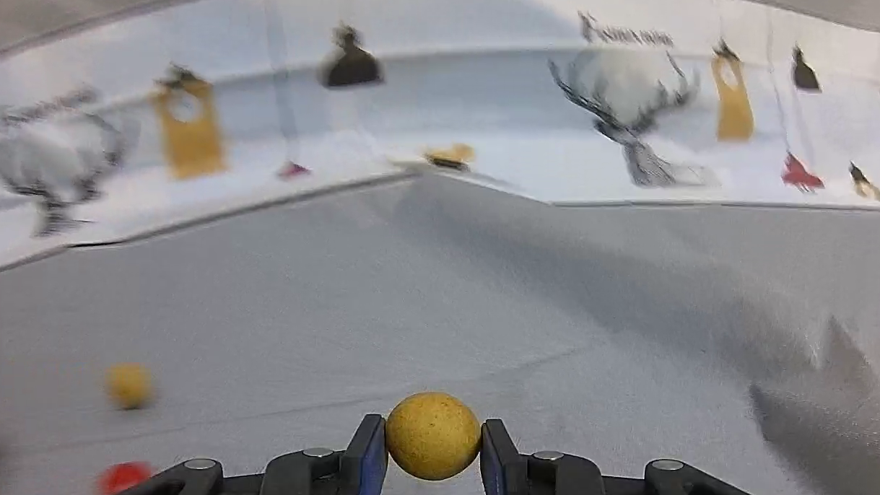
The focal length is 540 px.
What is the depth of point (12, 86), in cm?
39.5
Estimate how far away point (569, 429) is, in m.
0.28
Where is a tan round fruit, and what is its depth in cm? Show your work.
Position in the image: (433, 433)
Opposite edges: (432, 392), (432, 480)
Span in pixels = 480 - 392 = 88 px
True span ~ 2.2 cm
Distance from the camera = focal length * true span / span in pixels = 540 * 2.2 / 88 = 13.5 cm
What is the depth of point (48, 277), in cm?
37.5
